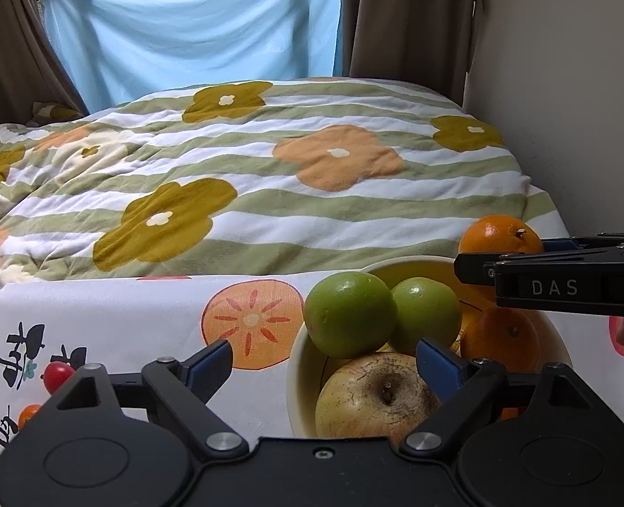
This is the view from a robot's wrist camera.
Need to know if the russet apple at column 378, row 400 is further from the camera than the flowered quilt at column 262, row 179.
Nope
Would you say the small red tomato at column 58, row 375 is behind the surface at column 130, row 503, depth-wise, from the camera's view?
Yep
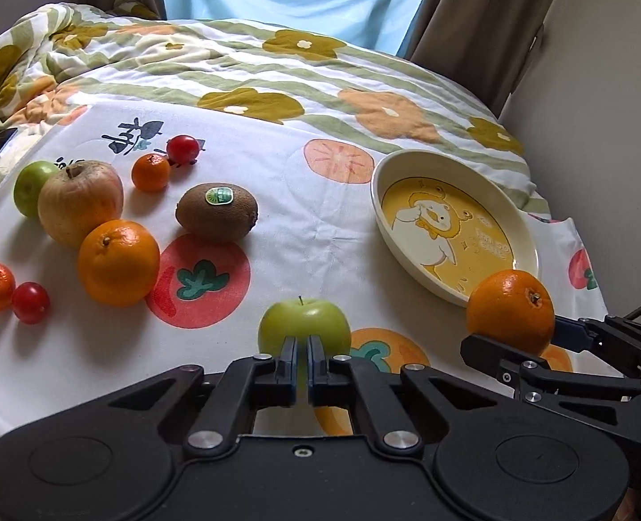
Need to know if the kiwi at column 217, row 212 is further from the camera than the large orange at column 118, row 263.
Yep
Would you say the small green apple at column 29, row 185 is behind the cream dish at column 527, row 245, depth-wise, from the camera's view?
Nope
